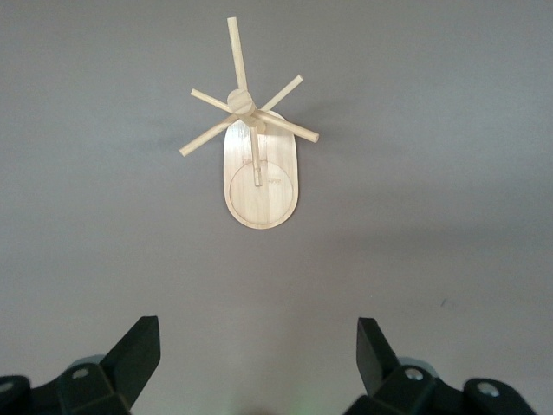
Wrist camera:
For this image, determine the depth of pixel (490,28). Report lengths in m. 0.586 m
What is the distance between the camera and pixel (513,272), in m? 0.650 m
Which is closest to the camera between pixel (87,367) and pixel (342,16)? Pixel (87,367)
